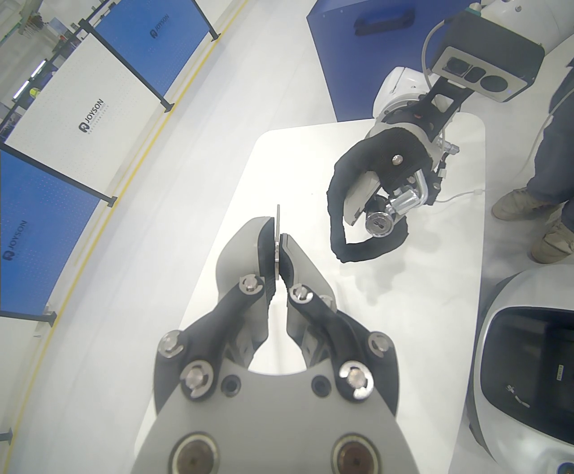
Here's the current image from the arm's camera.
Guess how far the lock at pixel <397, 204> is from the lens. 15.9 centimetres
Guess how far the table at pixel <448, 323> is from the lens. 33.2 centimetres
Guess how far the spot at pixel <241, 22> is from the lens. 290.8 centimetres
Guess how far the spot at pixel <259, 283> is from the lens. 9.1 centimetres
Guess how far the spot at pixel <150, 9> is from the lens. 212.5 centimetres
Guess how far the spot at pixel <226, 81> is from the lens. 232.2 centimetres
